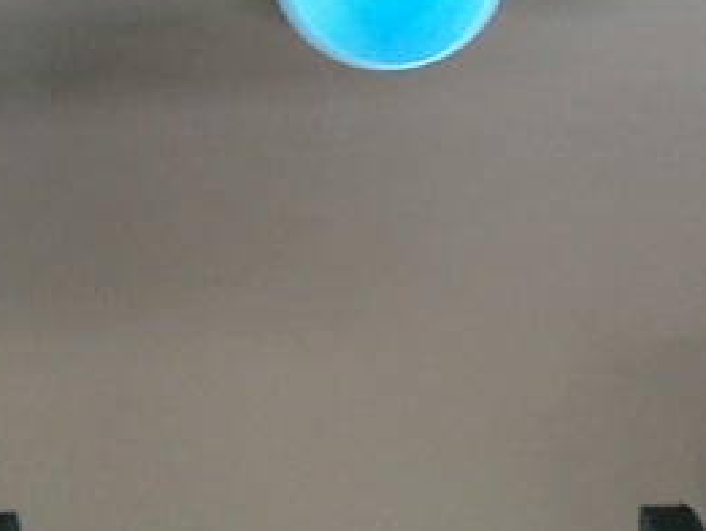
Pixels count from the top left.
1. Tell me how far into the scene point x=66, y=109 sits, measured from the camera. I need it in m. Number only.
0.470
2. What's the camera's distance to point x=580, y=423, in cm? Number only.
55.7
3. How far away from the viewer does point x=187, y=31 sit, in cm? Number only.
44.7
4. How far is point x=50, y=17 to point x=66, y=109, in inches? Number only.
1.7
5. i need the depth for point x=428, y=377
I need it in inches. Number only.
21.4
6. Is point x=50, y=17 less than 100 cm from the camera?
Yes.
